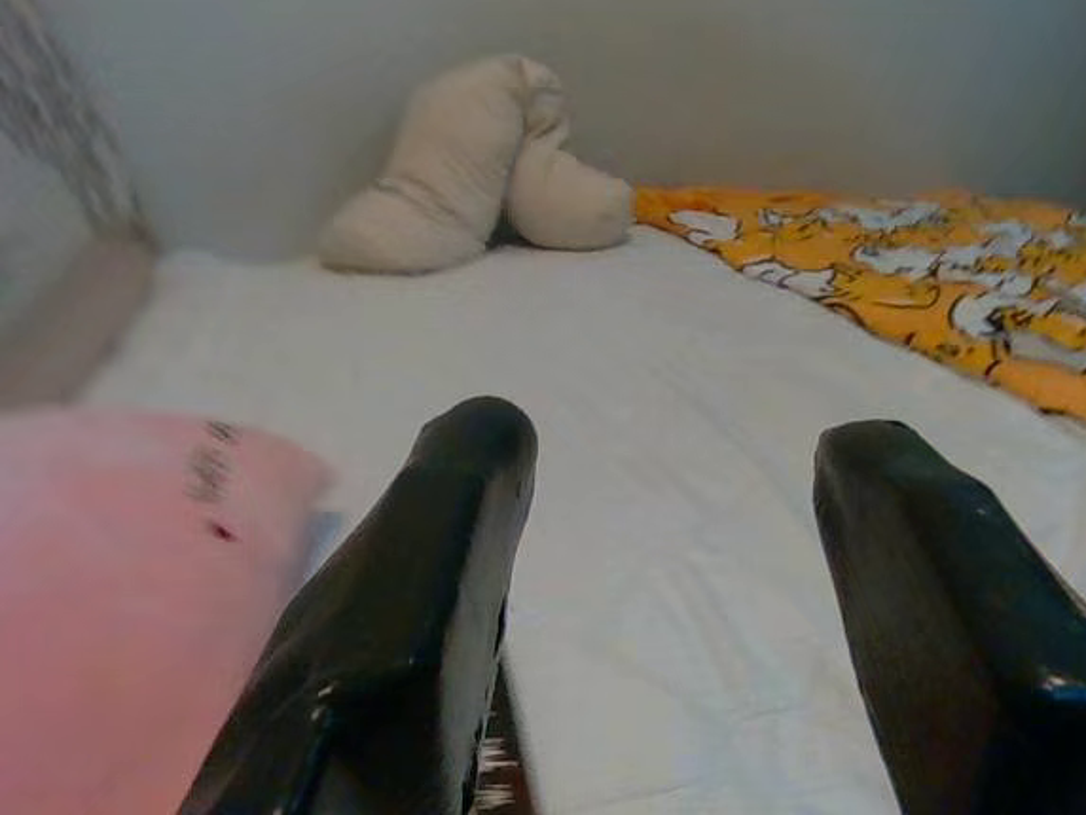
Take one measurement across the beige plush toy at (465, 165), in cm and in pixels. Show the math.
Physical span ≈ 26.1 cm
Opposite edges: (453, 70), (478, 254)
Span in the image = √((478 - 453)² + (254 - 70)²) = 186 px
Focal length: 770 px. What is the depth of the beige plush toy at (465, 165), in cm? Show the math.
Depth = focal length · physical span / span in the image = 770 · 26.1 / 186 = 108.0 cm
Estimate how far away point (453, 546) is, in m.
0.068
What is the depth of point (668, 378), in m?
0.713
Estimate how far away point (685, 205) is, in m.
1.305
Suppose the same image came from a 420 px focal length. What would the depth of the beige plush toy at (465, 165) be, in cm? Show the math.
Depth = focal length · physical span / span in the image = 420 · 26.1 / 186 = 58.9 cm
